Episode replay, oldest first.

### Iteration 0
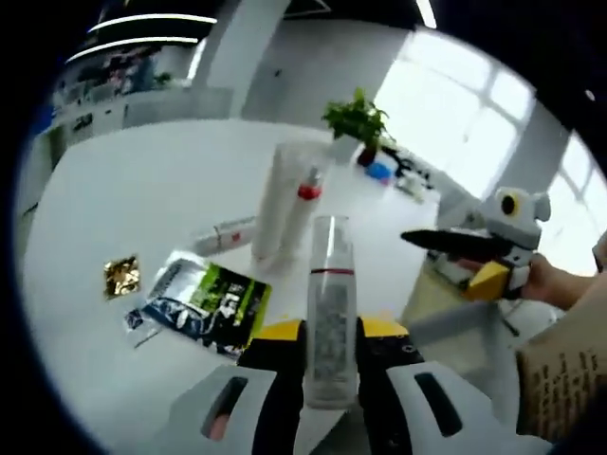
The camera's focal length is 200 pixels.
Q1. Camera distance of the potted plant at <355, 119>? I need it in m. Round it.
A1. 0.89 m.

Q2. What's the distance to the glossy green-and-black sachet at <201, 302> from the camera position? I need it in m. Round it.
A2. It's about 0.21 m away.

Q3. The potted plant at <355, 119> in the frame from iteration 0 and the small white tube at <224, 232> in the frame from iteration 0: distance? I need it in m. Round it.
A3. Around 0.89 m, point to point.

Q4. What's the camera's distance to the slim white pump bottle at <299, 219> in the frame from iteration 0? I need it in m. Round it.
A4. Around 0.27 m.


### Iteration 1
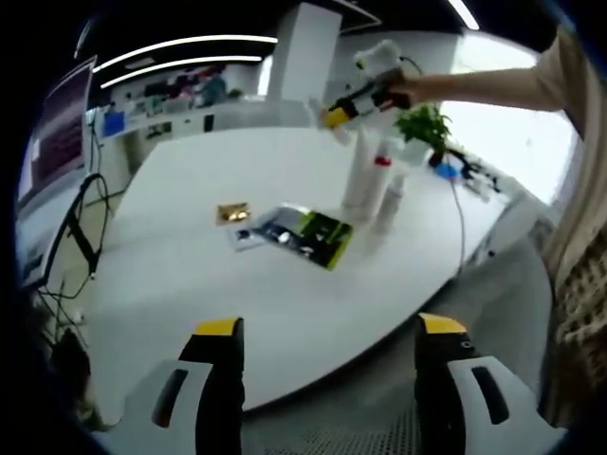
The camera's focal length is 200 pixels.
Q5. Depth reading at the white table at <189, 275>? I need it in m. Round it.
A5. Close to 0.23 m.


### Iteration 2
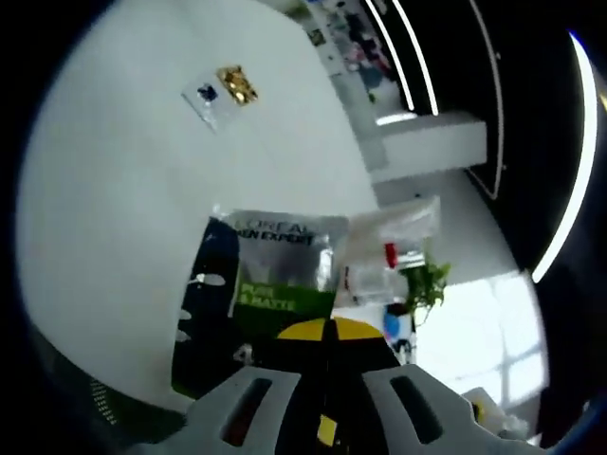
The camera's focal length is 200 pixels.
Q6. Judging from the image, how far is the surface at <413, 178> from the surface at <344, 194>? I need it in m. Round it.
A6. It comes to 3.17 m.

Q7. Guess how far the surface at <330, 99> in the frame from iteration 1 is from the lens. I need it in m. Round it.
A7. About 2.89 m from the camera.

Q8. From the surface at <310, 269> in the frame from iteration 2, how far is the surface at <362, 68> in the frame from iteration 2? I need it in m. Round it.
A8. Straight line: 4.03 m.

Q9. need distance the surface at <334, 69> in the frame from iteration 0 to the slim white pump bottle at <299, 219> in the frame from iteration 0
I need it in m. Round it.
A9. Around 2.69 m, point to point.

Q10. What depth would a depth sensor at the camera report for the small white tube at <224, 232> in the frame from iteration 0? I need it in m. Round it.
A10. I'd estimate 0.28 m.

